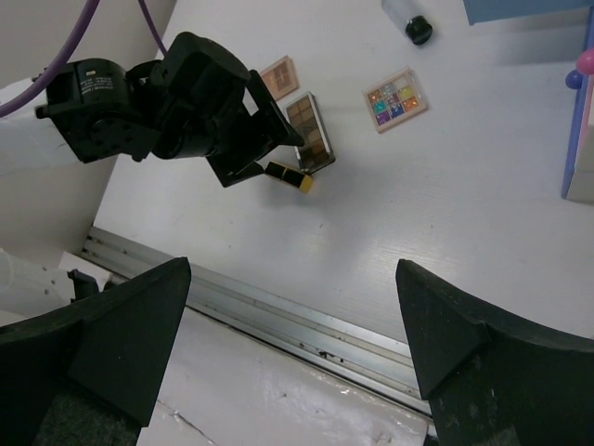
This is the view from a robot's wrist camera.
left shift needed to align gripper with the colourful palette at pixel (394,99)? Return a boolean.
false
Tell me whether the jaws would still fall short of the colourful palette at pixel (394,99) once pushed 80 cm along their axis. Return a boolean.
false
